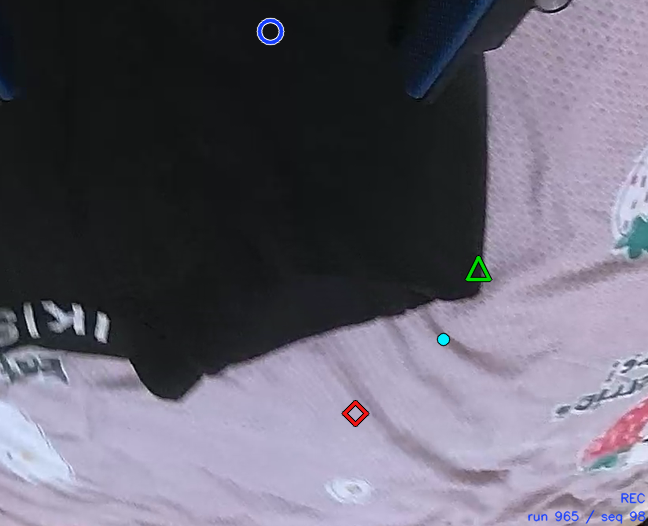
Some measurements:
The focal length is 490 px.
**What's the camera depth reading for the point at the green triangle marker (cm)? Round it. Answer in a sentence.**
From where the picture was taken, the point at the green triangle marker is about 20 centimeters away.

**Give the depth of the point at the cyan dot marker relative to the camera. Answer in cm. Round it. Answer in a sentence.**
The z-distance from the camera to the point at the cyan dot marker is 24 centimeters.

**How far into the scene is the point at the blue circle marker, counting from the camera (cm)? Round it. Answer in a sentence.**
Relative to the camera, the point at the blue circle marker sits at a depth of 13 centimeters.

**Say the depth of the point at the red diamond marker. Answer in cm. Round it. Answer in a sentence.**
The point at the red diamond marker appears at a camera distance of 27 centimeters.

